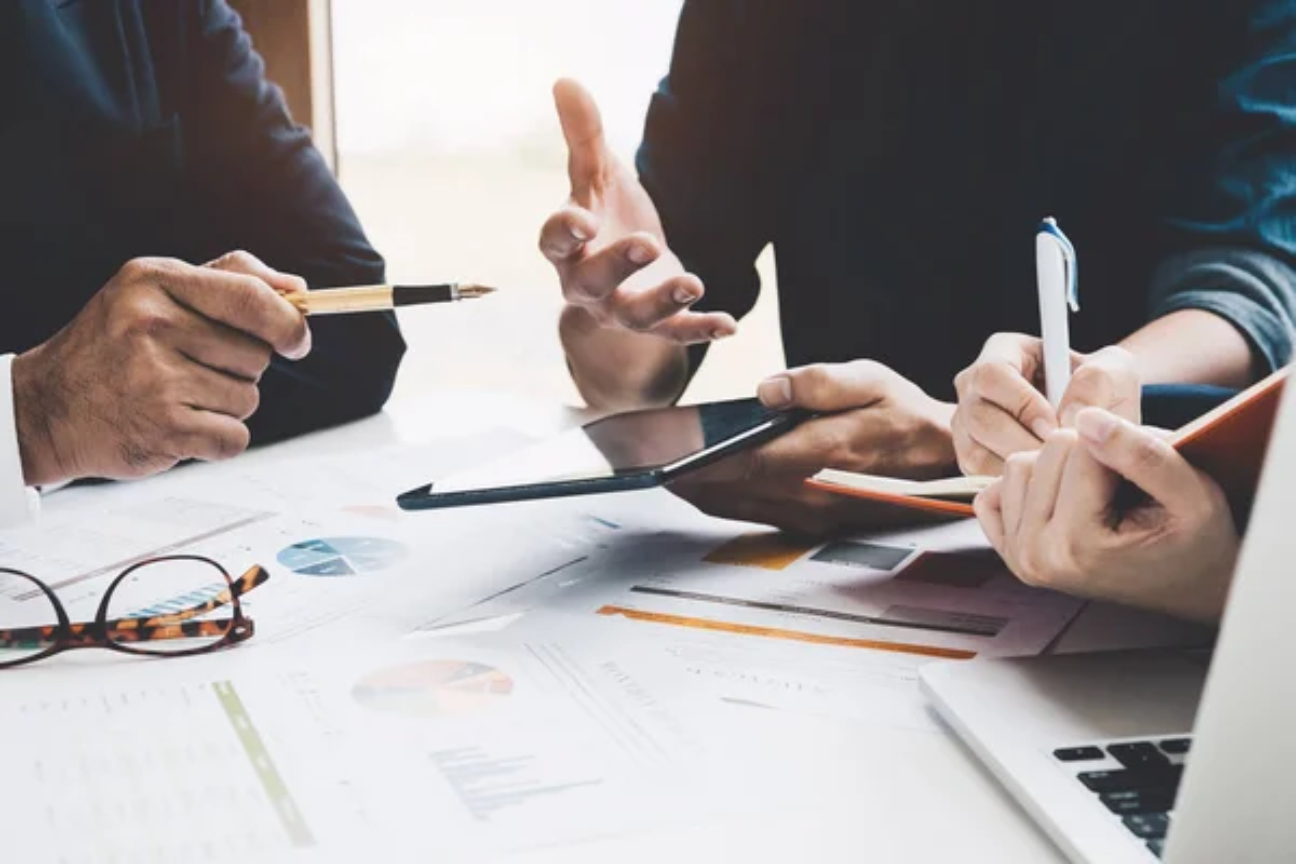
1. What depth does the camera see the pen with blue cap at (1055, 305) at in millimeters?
around 1019 mm
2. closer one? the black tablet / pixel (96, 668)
pixel (96, 668)
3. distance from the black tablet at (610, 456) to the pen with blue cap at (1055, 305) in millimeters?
around 255 mm
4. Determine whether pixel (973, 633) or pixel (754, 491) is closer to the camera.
pixel (973, 633)
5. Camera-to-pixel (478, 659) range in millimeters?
around 906 mm
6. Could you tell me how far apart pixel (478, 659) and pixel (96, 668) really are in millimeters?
around 182 mm
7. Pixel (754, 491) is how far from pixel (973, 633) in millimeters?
around 191 mm
